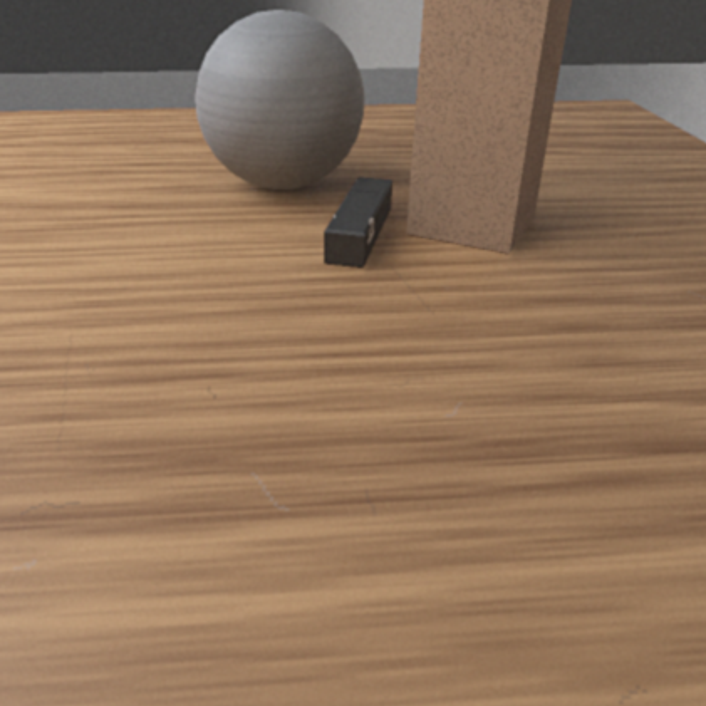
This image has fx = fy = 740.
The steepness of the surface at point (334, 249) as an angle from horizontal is 90 degrees.
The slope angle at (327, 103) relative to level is 77 degrees.
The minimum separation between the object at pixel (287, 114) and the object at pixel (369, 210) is 0.012m.
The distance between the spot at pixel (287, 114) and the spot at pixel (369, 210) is 0.047m.
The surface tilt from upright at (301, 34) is 57 degrees.
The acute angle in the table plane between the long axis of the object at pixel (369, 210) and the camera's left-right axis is 78 degrees.
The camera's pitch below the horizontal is 32 degrees.
